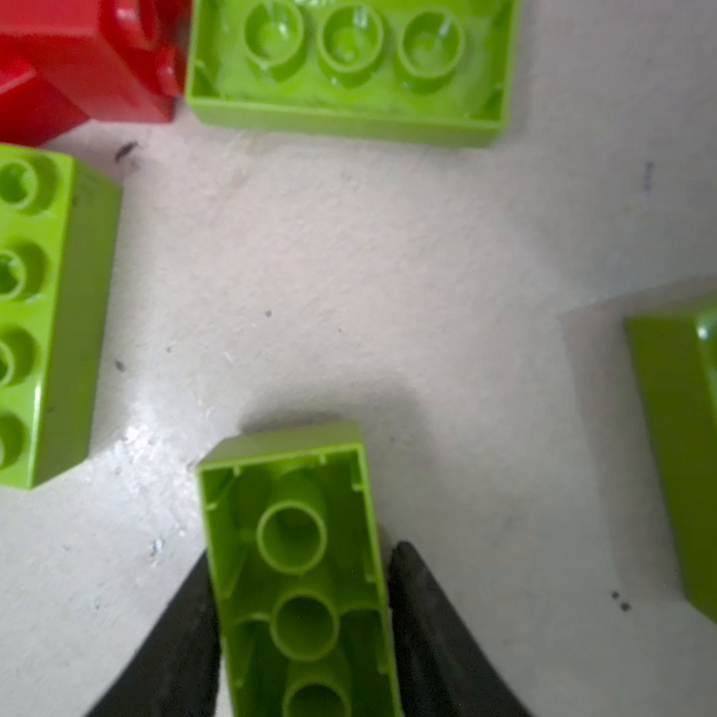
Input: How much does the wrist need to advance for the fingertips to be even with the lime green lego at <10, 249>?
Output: Estimated 1.7 cm.
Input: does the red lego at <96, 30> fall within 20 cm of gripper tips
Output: yes
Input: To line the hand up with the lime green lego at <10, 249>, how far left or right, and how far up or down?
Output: Go 5.6 cm to the left and 6.7 cm up.
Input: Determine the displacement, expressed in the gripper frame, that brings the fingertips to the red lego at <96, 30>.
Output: The hand-frame displacement from the fingertips to the red lego at <96, 30> is 3.3 cm to the left, 9.9 cm up and 2.0 cm forward.
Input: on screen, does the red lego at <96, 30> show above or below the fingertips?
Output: The red lego at <96, 30> appears above the fingertips in the picture.
